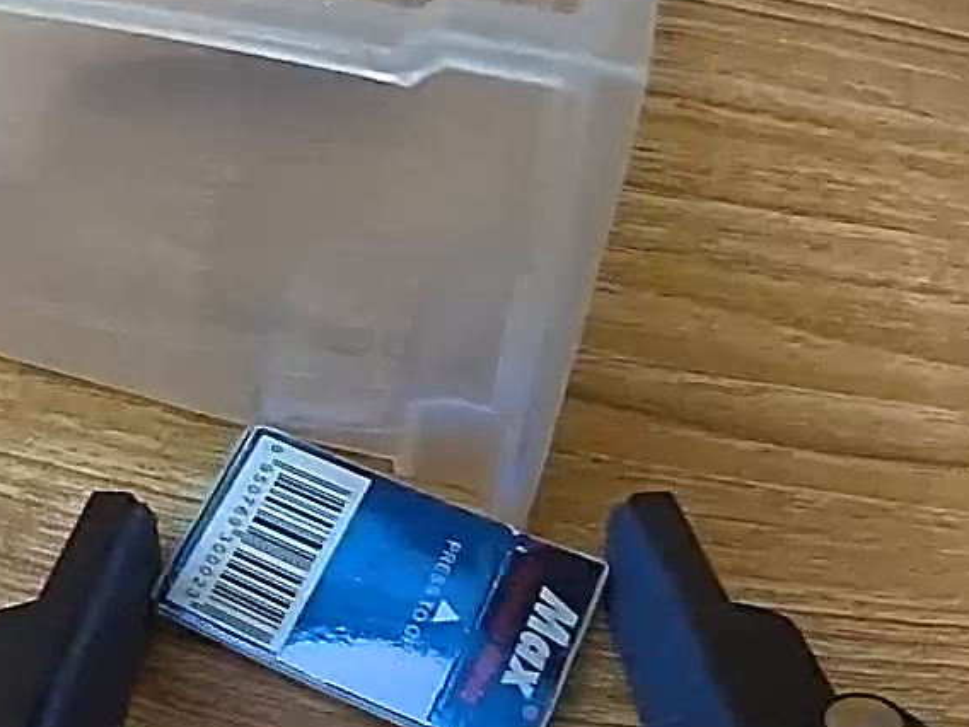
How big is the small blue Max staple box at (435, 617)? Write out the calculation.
Real size ≈ 4.7 cm
Edges: (198, 522), (568, 671)
Size in the image = √((568 - 198)² + (671 - 522)²) = 399 px
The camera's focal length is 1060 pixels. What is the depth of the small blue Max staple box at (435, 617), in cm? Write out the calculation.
Distance from the camera = focal length · real size / size in the image = 1060 · 4.7 / 399 = 12.5 cm
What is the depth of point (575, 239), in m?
0.081
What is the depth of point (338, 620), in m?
0.116
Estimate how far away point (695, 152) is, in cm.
16.8
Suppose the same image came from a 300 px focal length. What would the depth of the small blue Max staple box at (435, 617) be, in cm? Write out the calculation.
Distance from the camera = focal length · real size / size in the image = 300 · 4.7 / 399 = 3.5 cm
